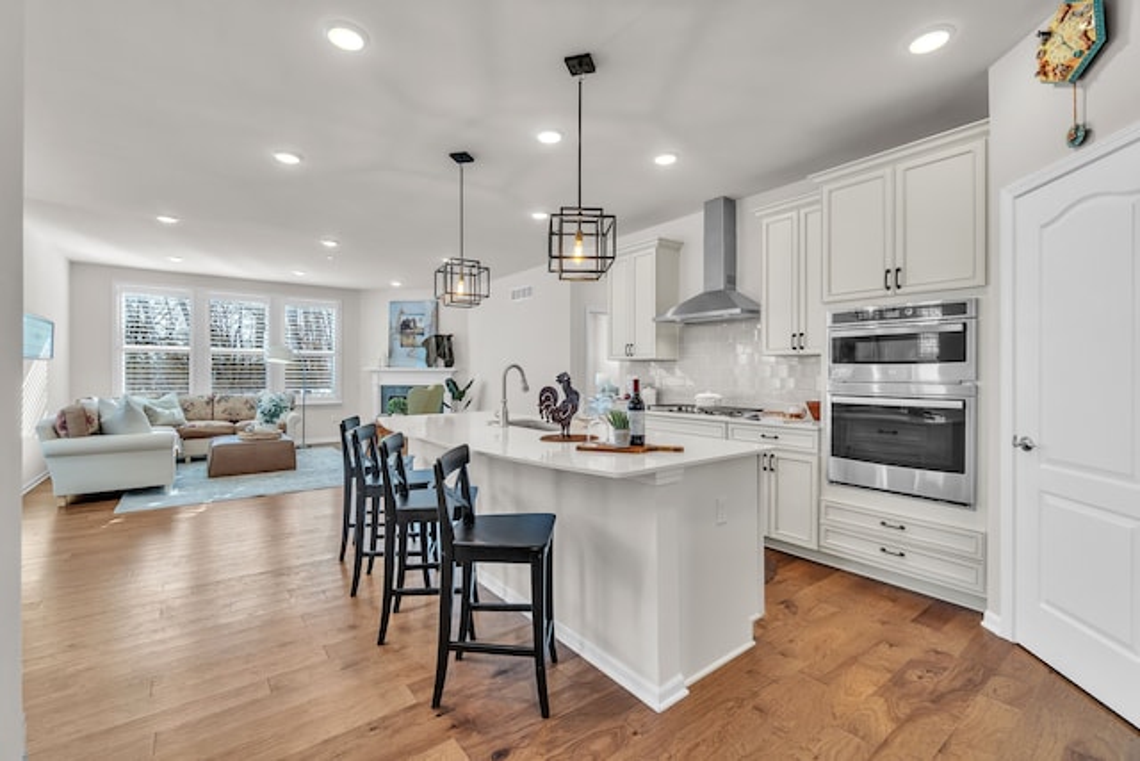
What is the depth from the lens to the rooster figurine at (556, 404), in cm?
267.2
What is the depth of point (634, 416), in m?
2.338
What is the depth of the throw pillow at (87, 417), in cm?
512.3
